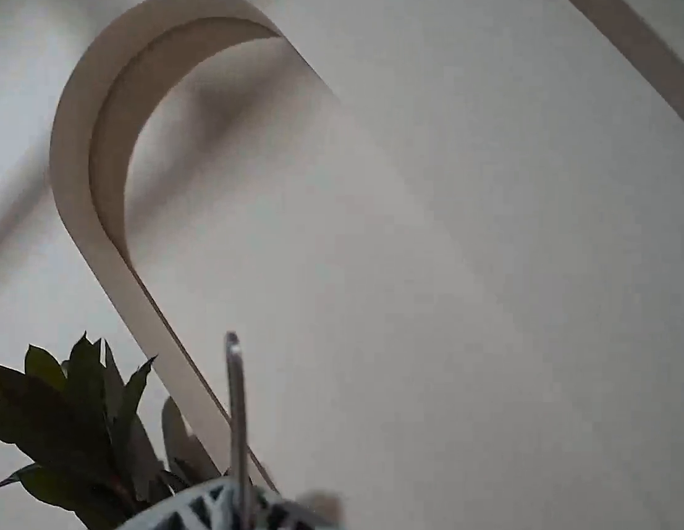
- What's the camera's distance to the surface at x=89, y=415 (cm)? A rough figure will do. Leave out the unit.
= 135
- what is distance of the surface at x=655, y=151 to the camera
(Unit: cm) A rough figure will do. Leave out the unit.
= 125
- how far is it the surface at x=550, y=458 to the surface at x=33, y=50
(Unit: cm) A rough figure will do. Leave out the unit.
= 183
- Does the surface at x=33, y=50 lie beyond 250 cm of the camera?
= No.
